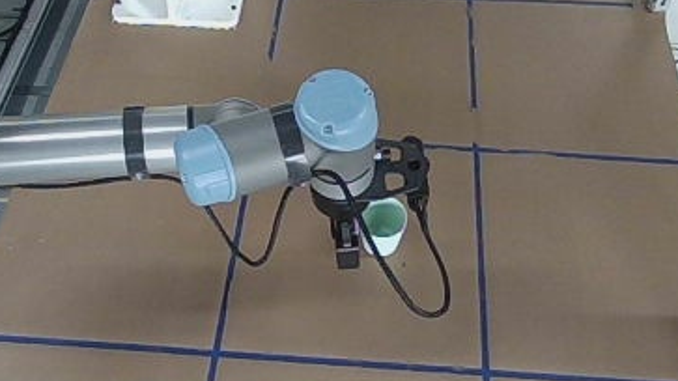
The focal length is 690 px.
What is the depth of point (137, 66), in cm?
135.3
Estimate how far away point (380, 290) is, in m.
1.083
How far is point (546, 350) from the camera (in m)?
1.028
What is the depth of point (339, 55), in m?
1.382
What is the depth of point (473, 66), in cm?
135.3
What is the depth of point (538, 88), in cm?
132.6
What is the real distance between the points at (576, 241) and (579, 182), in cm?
12.3
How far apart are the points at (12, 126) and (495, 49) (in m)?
0.946
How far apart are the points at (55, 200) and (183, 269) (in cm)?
27.0
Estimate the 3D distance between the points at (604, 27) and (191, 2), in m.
0.853
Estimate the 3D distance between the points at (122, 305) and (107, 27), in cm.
62.1
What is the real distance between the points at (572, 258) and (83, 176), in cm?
75.9
